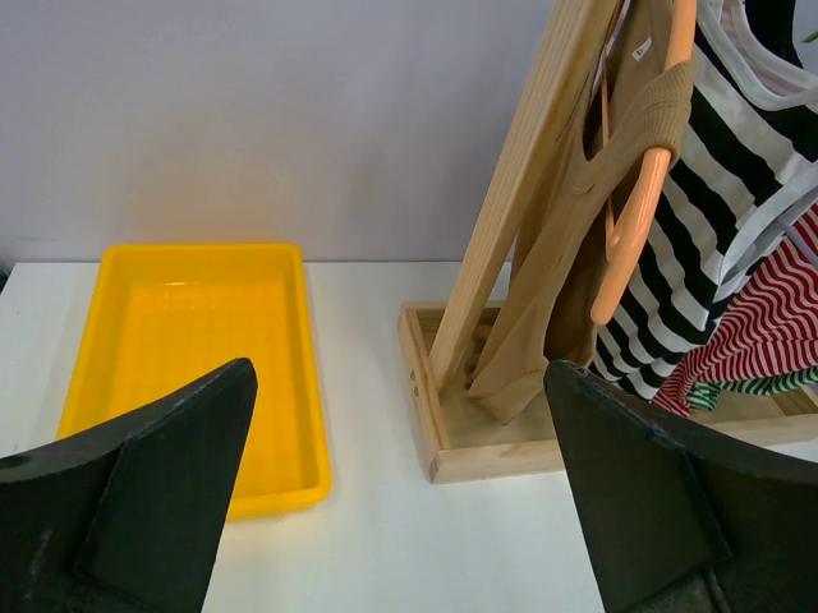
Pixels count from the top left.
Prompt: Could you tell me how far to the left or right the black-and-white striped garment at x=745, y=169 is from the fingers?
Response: Just about 0.239 m to the right.

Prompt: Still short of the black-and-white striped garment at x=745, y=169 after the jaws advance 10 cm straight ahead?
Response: Yes

